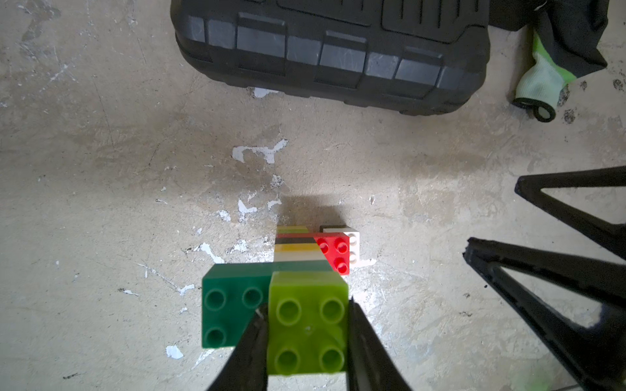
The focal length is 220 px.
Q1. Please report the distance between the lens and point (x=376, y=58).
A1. About 180 mm.

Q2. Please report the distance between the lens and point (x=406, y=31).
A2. About 181 mm.

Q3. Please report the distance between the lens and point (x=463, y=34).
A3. About 189 mm.

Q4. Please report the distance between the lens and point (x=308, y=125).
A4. About 247 mm.

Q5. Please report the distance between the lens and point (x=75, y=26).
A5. About 218 mm.

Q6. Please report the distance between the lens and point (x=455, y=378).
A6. About 264 mm.

